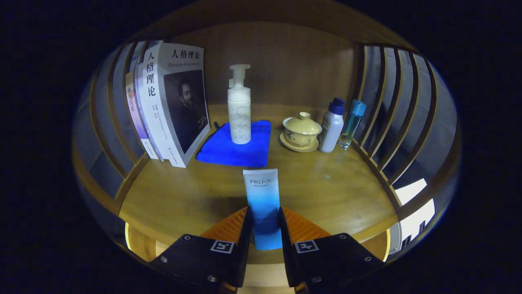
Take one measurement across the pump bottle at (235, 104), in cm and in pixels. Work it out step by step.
Actual span: about 4.1 cm
Edges: (227, 104), (251, 104)
Span in pixels = 251 - 227 = 24 px
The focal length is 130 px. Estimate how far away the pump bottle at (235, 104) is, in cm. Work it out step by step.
Distance = focal length * actual span / span in pixels = 130 * 4.1 / 24 = 22.2 cm
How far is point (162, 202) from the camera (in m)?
0.156
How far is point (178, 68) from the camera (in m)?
0.140
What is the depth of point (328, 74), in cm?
25.2
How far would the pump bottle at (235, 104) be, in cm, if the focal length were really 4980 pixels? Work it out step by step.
Distance = focal length * actual span / span in pixels = 4980 * 4.1 / 24 = 850.8 cm
